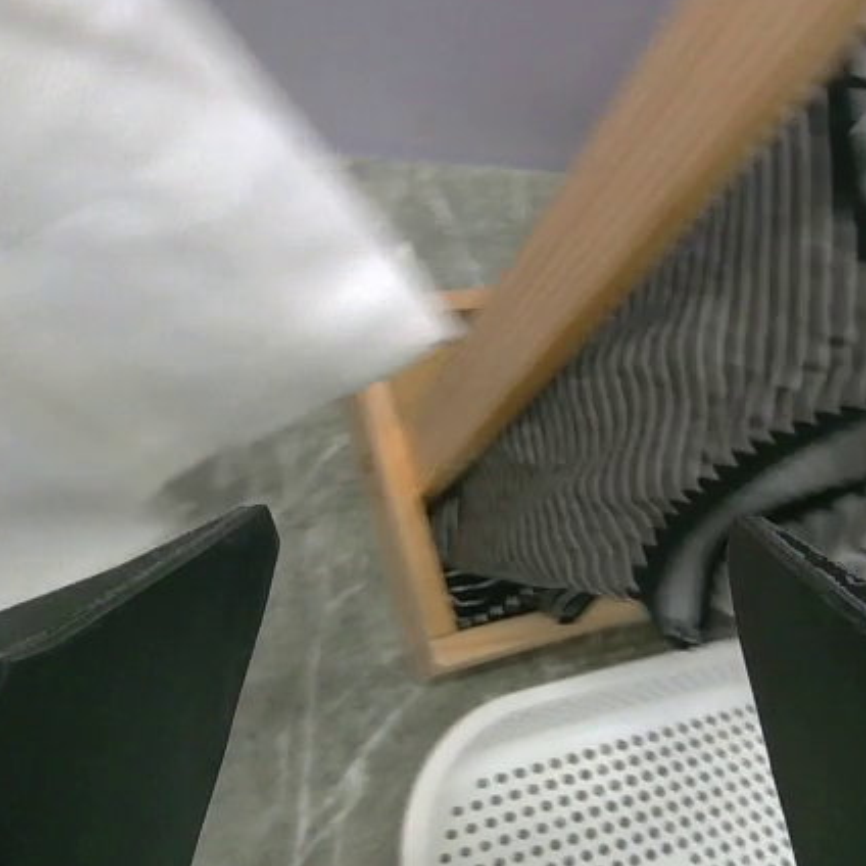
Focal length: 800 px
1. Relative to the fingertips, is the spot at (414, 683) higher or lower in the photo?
lower
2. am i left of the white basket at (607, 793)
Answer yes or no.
yes
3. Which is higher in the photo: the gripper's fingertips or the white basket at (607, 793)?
the gripper's fingertips
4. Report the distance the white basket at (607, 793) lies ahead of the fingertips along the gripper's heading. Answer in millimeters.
60 mm
